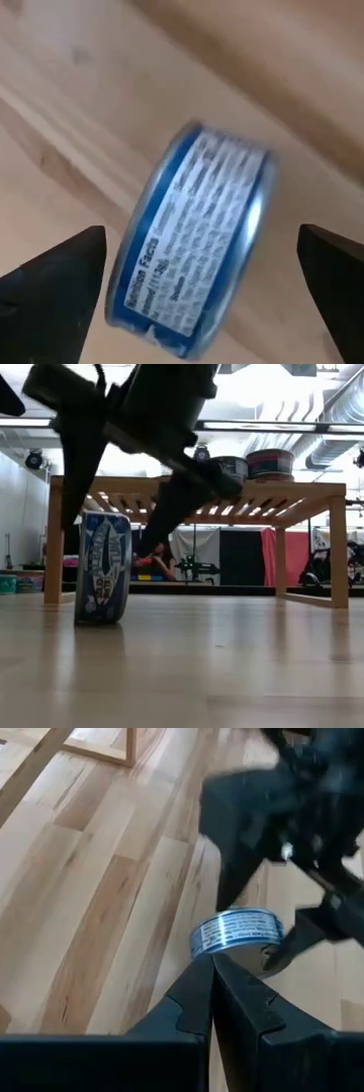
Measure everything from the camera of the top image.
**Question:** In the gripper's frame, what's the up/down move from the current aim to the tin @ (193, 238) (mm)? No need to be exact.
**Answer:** Up: 8 millimeters.

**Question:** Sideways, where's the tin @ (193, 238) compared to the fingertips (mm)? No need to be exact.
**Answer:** Left: 5 millimeters.

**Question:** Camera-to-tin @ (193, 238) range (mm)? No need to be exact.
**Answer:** 94 millimeters.

